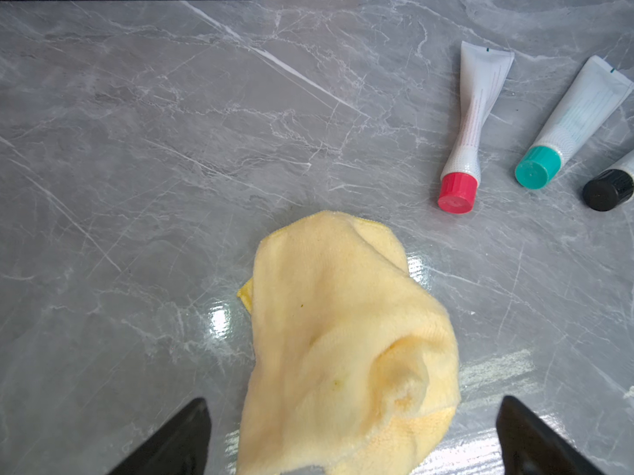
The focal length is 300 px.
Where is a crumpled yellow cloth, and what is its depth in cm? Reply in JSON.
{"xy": [344, 342], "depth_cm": 17.1}
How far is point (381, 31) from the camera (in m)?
0.298
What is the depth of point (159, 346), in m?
0.219
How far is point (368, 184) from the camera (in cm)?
25.7
